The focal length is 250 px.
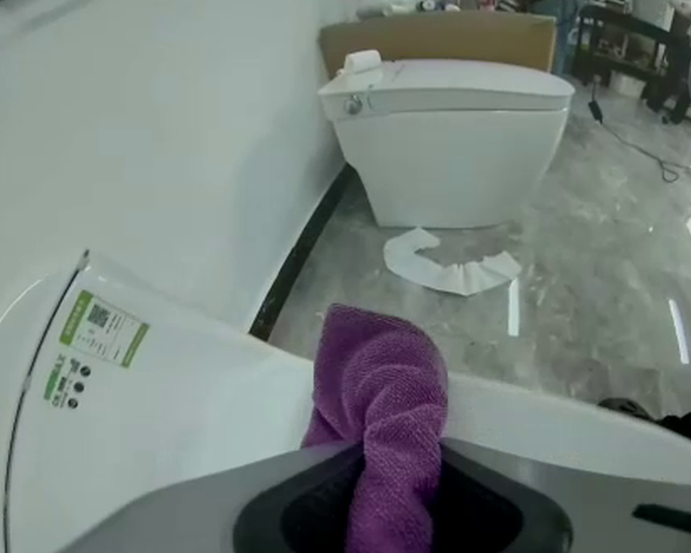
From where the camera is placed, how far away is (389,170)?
73.9 cm

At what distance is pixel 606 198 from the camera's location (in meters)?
0.738

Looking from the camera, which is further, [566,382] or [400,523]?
[566,382]

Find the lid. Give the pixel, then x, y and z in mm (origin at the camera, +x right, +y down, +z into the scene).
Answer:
(193, 391), at (-172, 120, 250)

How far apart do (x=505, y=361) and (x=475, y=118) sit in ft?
2.034

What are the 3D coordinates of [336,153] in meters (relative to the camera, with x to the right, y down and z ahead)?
(-0.049, -0.514, 1.039)

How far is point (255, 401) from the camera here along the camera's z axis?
0.807 feet

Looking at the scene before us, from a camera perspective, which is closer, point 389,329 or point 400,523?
point 400,523

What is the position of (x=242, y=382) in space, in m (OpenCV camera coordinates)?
(-0.124, 0.120, 0.276)

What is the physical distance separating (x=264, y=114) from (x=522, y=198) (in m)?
0.837

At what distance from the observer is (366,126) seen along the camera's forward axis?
0.642m

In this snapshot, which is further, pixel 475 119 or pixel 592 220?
pixel 592 220

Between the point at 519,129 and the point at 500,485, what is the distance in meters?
0.749

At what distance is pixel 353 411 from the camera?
108 mm

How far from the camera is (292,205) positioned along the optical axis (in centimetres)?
86.5

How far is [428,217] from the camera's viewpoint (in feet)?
2.772

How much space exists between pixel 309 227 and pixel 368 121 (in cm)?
44.1

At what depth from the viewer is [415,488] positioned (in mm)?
65
